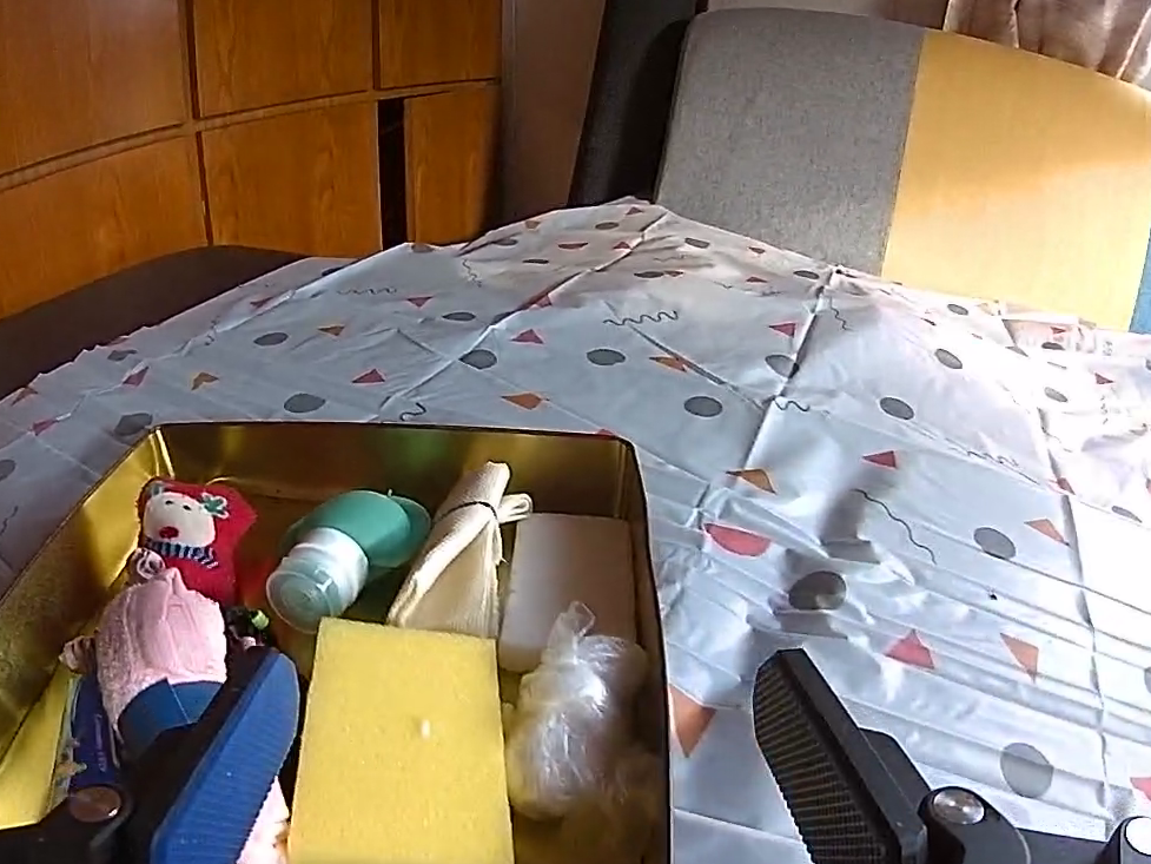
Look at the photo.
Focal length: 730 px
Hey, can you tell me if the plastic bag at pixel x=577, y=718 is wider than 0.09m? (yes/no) no
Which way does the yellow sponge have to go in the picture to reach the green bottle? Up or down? up
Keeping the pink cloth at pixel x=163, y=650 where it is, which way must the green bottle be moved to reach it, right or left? left
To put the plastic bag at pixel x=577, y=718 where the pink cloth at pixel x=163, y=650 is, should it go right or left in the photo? left
